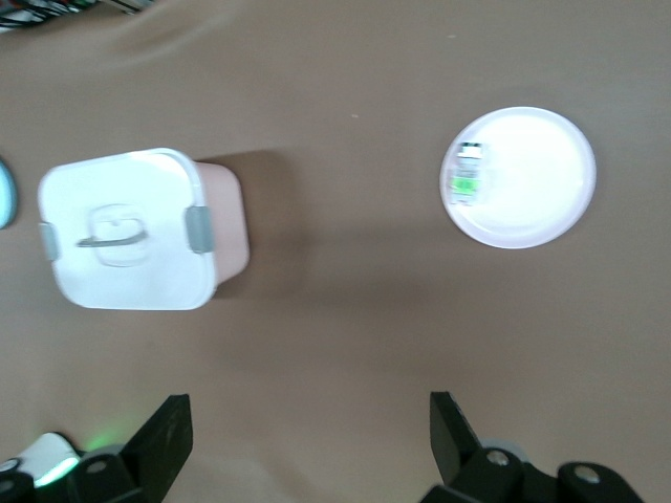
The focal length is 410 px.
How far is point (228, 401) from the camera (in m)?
0.810
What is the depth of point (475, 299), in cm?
59.4
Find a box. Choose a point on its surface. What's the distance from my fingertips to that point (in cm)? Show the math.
Where the fingertips would meet: pixel (311, 400), depth: about 16.4 cm
Box: pixel (126, 284), depth: about 63.7 cm
Ahead = object depth - fingertip depth = 63.7 - 16.4 = 47.3 cm
Right of the fingertips: about -32.3 cm
Down from the fingertips: about -1.0 cm
Total distance = sqrt(ahead^2 + right^2 + down^2) = sqrt(47.3^2 + (-32.3)^2 + (-1.0)^2) = 57.3 cm
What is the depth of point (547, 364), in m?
0.574
